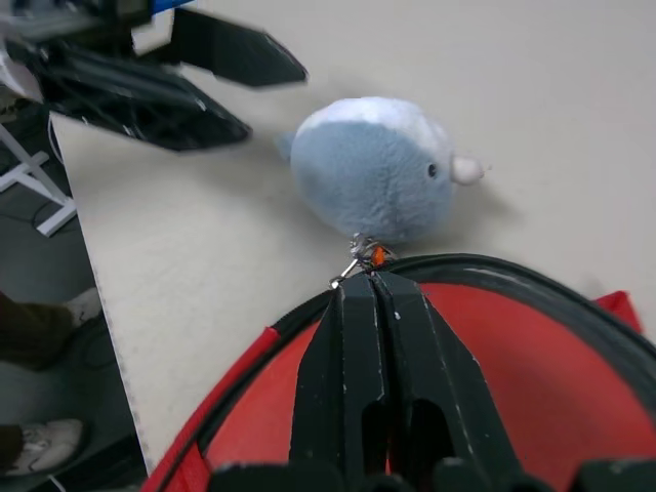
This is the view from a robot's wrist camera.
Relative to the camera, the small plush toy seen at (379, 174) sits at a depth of 17 cm.
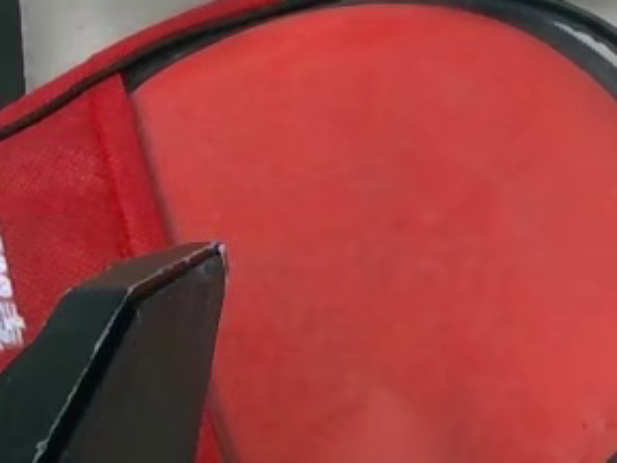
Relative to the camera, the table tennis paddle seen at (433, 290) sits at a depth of 21 cm.
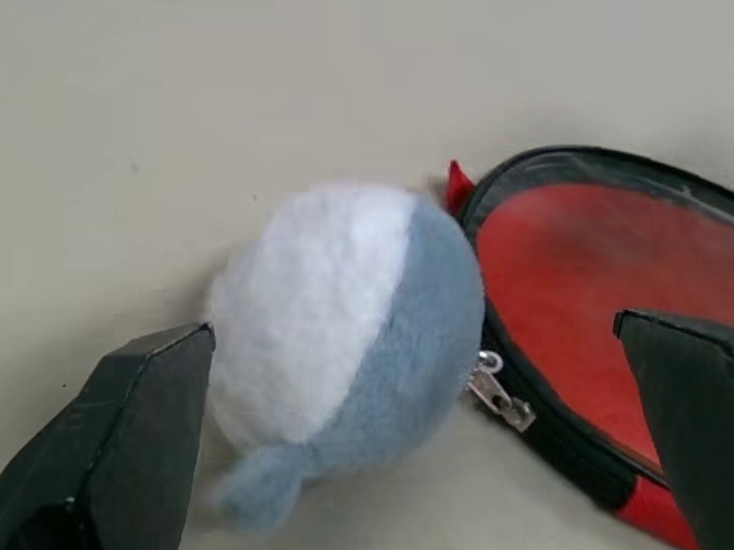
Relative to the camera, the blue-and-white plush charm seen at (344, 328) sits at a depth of 12 cm.
